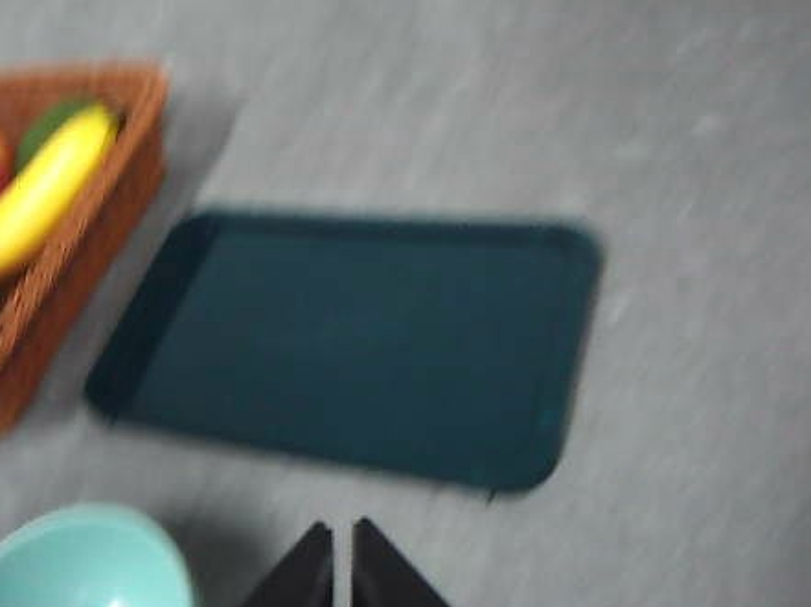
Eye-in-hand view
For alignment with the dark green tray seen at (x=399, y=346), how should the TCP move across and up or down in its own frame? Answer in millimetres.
Move the gripper 32mm to the right and 83mm down.

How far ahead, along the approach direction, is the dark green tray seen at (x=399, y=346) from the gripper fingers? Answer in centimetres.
About 29.7cm along the axis.

